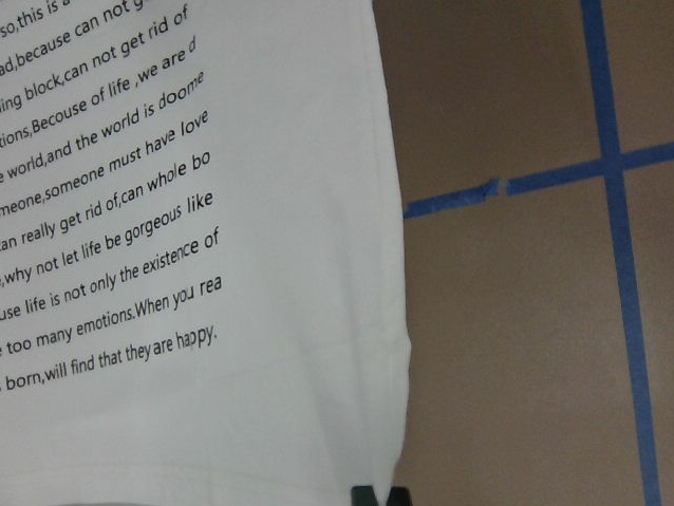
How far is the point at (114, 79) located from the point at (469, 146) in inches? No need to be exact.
8
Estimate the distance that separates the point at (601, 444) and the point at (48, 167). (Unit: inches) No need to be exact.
14
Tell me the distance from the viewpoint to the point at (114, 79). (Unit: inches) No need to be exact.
10
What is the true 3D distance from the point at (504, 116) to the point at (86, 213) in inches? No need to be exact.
9
